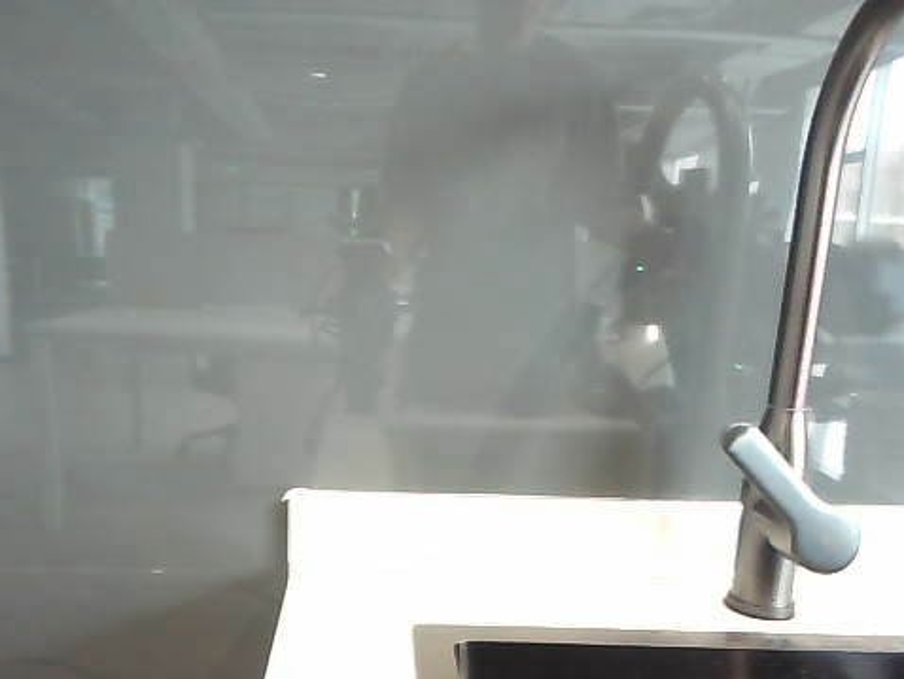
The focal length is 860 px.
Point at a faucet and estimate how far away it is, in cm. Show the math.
Position in the image: (787, 528)
Edge pixels: (777, 620), (839, 43)
Span in pixels = √((839 − 777)² + (620 − 43)²) = 580 px
Real span ≈ 35.6 cm
Distance from the camera = focal length × real span ÷ span in pixels = 860 × 35.6 ÷ 580 = 52.8 cm
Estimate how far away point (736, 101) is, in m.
0.595
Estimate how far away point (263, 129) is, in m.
0.579
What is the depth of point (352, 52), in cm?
57.2
